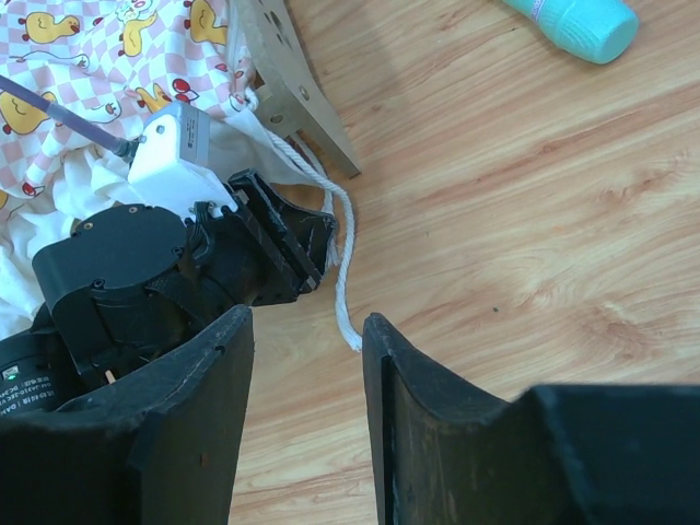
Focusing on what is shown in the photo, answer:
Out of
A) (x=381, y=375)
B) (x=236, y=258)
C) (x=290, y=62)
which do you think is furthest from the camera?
(x=290, y=62)

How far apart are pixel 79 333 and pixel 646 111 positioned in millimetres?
390

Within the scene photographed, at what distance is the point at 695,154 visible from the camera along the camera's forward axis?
1.064ft

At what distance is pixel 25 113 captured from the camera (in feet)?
1.230

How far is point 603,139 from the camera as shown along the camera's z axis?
35.2 cm

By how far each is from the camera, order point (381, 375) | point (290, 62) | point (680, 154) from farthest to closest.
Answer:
1. point (290, 62)
2. point (680, 154)
3. point (381, 375)

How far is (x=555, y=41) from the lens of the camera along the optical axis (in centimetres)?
37.2

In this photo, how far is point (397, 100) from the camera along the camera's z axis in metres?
0.438

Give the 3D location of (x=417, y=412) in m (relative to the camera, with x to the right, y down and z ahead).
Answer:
(0.009, 0.021, 0.067)

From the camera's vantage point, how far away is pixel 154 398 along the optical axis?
0.078 metres

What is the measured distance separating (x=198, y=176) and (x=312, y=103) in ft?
0.426

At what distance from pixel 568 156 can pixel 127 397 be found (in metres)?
0.360

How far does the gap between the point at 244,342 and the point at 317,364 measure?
0.865 ft

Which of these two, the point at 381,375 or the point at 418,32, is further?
the point at 418,32

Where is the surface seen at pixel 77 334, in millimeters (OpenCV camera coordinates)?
(-125, 33, 207)

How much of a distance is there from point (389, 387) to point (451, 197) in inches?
12.42

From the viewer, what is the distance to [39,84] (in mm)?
375

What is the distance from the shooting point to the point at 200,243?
0.997 feet

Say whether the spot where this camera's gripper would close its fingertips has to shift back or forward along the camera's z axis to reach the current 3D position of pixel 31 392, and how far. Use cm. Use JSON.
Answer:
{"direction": "forward", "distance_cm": 7.6}

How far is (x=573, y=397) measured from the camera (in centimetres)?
3.4

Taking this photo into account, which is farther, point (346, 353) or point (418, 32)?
point (418, 32)

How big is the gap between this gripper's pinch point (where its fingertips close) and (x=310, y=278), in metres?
0.187

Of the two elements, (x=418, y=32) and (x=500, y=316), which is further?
(x=418, y=32)

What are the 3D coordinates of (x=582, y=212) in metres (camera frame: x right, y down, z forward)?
(0.166, -0.036, 0.343)

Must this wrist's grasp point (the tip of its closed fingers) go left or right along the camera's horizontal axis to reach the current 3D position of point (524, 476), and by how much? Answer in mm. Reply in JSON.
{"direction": "right", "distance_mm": 27}

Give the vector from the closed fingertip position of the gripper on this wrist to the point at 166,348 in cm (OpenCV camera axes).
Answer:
(-7.9, 2.7, 8.5)

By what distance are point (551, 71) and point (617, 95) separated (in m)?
0.054
